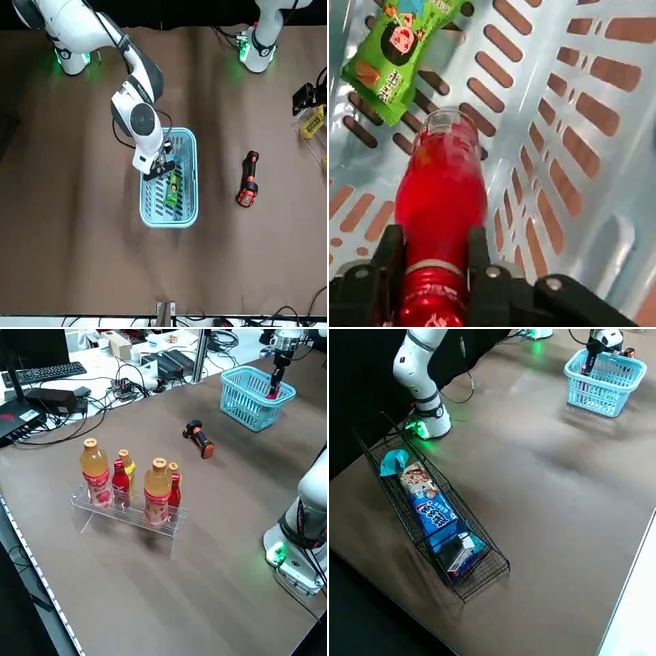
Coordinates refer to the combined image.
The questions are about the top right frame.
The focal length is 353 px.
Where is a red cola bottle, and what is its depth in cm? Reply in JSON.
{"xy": [438, 199], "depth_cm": 16.2}
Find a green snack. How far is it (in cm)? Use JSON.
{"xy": [409, 31], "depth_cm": 24.3}
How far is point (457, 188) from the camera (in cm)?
16.9
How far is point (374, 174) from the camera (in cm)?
31.3
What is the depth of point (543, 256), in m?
0.170
